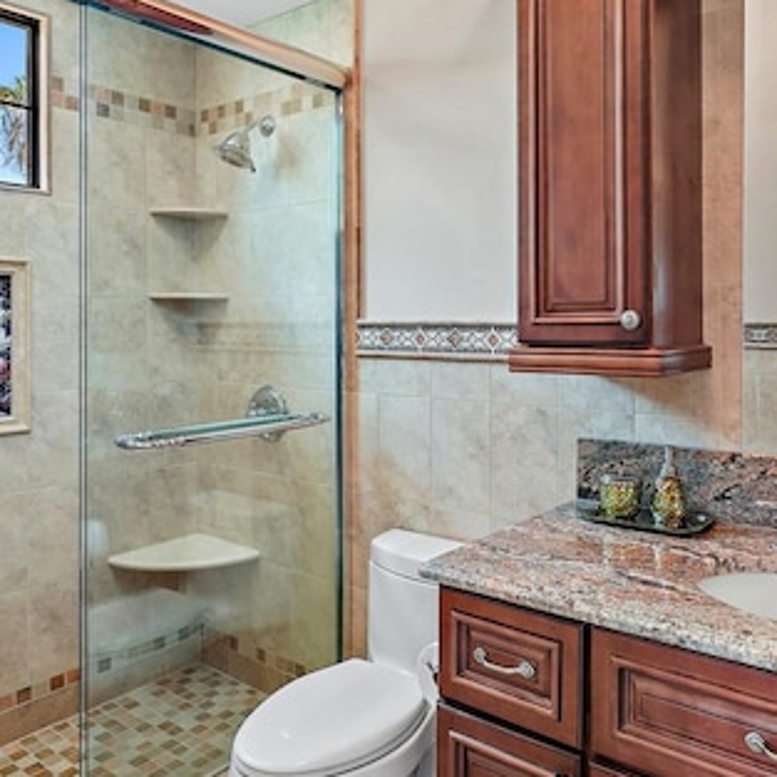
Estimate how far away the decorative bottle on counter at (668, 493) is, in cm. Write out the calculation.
Endpoints: (669, 445), (668, 530)
Physical size ~ 18.0 cm
Apparent size = sqrt((669 - 668)**2 + (530 - 445)**2) = 85 px
Focal length ~ 780 px
Depth = focal length * physical size / apparent size = 780 * 18.0 / 85 = 165.2 cm
